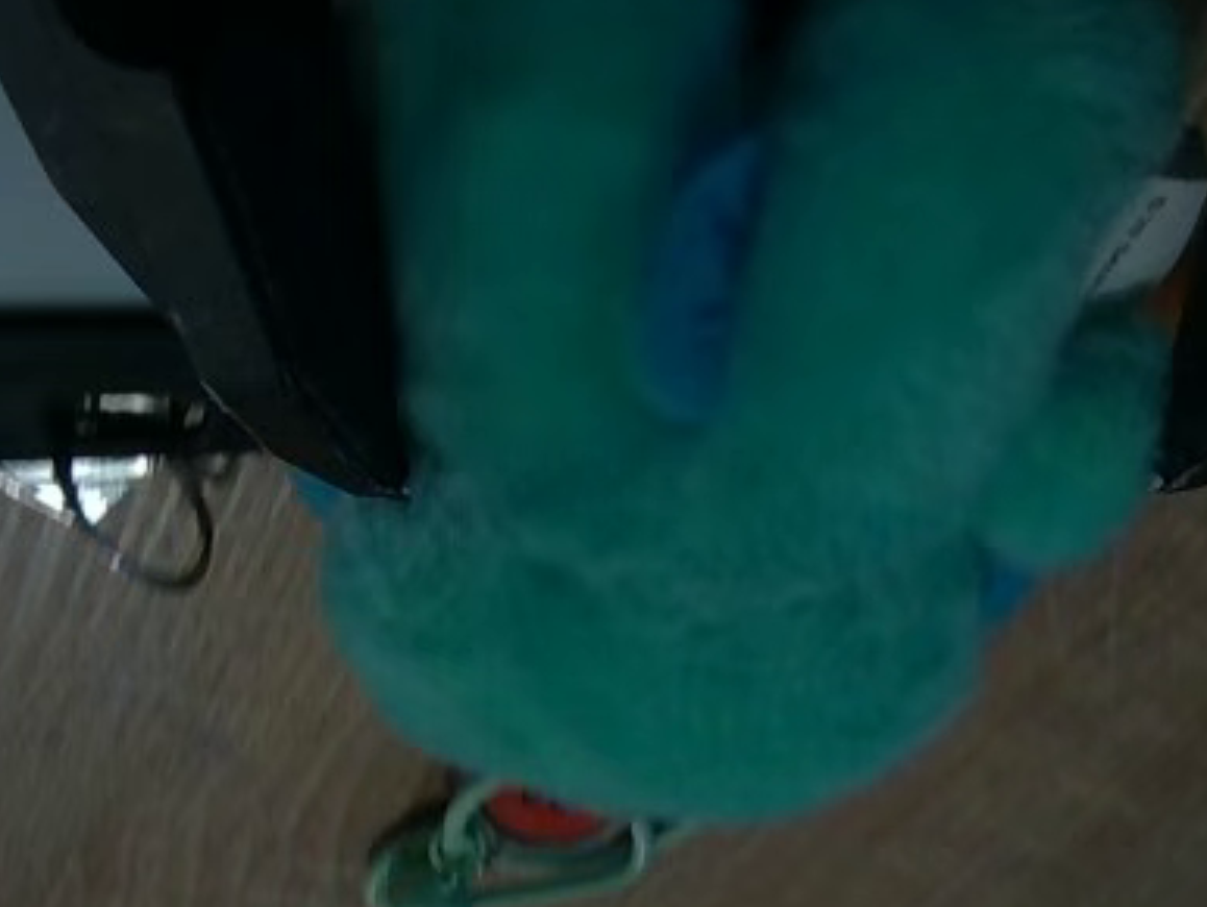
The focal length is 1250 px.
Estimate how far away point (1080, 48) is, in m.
0.077
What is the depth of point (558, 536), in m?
0.095
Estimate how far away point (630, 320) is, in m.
0.085
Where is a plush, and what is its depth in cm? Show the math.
Pixel: (767, 392)
Opposite edges: (403, 315), (1163, 383)
Apparent span = √((1163 − 403)² + (383 − 315)²) = 763 px
Real span ≈ 5.7 cm
Distance = focal length × real span ÷ apparent span = 1250 × 5.7 ÷ 763 = 9.3 cm
